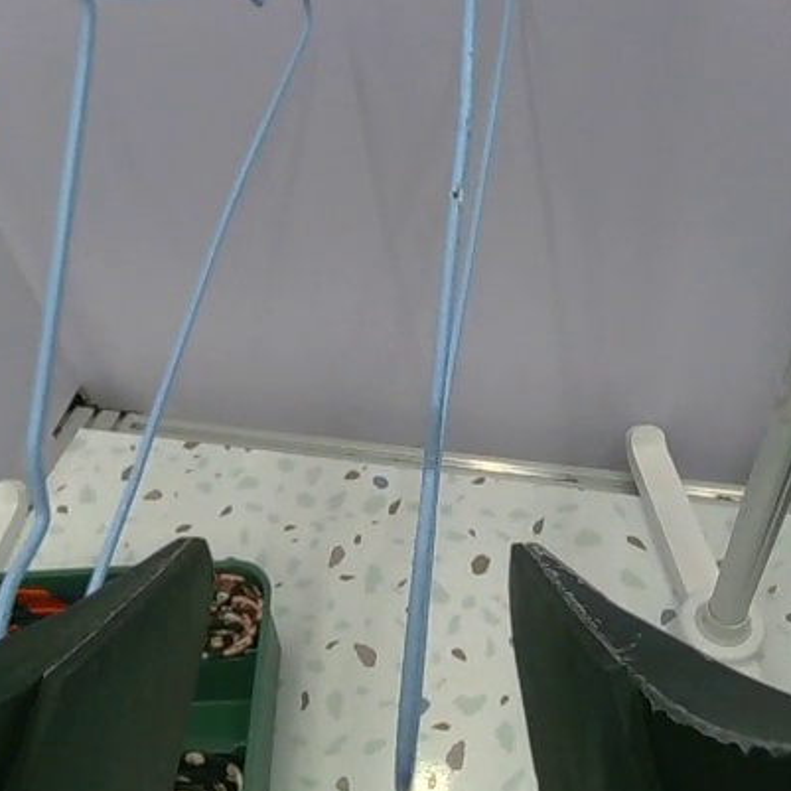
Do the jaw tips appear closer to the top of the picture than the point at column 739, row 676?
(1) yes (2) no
(1)
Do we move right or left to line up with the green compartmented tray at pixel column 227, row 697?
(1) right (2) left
(2)
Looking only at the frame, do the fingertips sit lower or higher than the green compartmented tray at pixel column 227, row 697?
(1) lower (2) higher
(2)
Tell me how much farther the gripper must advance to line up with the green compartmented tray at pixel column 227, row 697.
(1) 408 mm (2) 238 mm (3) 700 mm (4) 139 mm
(4)
